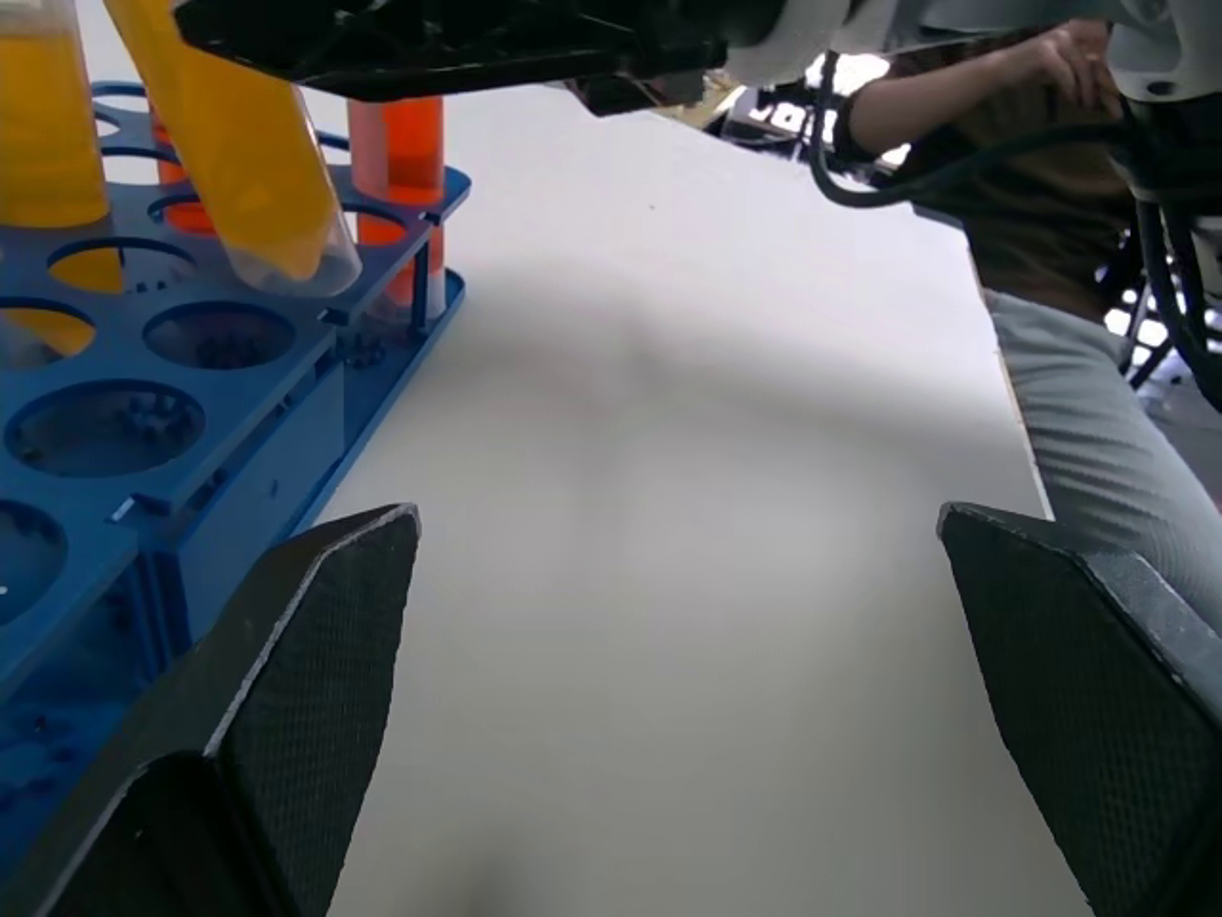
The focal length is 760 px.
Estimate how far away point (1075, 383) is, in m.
0.859
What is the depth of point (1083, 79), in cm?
83.4
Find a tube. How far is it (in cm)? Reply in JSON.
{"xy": [235, 123], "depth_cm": 15.6}
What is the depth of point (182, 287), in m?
0.170
